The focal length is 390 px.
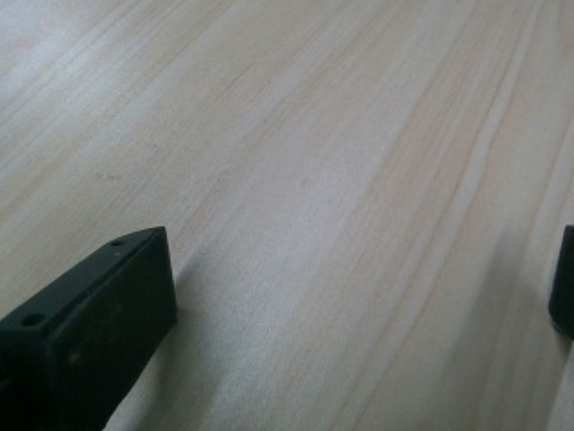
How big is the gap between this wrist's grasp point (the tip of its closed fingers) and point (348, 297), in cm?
1.9

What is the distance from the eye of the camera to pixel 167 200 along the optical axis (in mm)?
115

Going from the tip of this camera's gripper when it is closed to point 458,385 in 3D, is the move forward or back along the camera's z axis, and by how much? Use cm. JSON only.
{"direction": "back", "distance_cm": 2.3}

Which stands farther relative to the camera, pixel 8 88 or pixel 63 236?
pixel 8 88

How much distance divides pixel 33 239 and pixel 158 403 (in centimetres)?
5.8

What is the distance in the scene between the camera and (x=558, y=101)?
0.118 m

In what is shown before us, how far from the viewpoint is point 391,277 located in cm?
10.0

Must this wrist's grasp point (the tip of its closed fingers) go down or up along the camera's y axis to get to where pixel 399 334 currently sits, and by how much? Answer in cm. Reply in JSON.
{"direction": "down", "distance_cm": 2.3}

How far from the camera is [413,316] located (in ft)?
0.314

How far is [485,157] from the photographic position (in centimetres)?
11.0

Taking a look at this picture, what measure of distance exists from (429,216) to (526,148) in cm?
3.9

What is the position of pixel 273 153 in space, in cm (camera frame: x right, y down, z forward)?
(-0.4, -1.8, 11.7)

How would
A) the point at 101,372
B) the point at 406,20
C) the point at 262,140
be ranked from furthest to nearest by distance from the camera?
1. the point at 406,20
2. the point at 262,140
3. the point at 101,372

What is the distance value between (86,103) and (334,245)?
0.092 m

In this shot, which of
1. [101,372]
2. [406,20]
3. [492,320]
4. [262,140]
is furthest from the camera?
[406,20]

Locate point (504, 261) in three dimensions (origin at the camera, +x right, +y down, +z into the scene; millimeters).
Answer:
(59, 12, 100)

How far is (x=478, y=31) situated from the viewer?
0.135m

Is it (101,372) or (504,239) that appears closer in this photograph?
(101,372)

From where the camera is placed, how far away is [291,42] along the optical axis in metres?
0.138

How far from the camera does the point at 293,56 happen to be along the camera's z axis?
134 millimetres

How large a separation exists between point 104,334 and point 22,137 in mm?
89

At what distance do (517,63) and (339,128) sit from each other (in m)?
0.069

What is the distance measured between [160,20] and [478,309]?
0.145m

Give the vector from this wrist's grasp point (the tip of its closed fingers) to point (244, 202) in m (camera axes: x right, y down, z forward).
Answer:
(-0.033, -0.010, 0.002)

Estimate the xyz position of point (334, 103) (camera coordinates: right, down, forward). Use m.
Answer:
(0.016, -0.036, 0.123)

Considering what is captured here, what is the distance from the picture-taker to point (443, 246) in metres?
0.102

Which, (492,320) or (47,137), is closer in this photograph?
(492,320)
